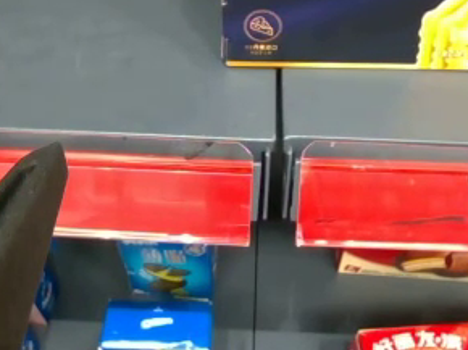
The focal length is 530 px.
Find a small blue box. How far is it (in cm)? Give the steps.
Position in the image: (157, 334)
Endpoints: (99, 346), (210, 349)
Span in the image = √((210 - 99)² + (349 - 346)²) = 111 px
Real span ≈ 9.7 cm
Depth = focal length · real span / span in the image = 530 · 9.7 / 111 = 46.3 cm
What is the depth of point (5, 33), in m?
0.278
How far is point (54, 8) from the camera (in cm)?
29.1
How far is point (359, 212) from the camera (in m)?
0.237
